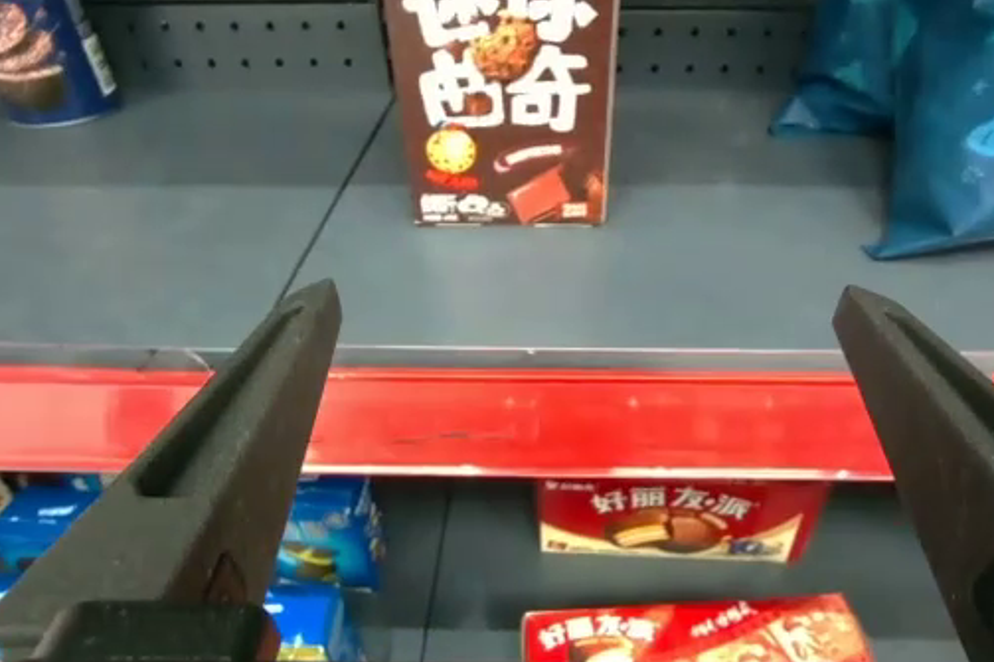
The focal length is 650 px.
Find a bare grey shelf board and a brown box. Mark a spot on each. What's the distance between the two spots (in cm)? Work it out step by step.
Bare grey shelf board: at (722, 257), depth ~ 29.5 cm
Brown box: at (498, 30), depth ~ 27.2 cm
Offset across the image ~ 13.7 cm
Depth offset = 29.5 - 27.2 = 2.3 cm
Total distance = sqrt(offset across the image**2 + depth offset**2) = sqrt(13.7**2 + 2.3**2) = 13.9 cm
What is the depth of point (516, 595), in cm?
62.4
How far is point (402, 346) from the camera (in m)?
0.247
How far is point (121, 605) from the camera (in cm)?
6.0
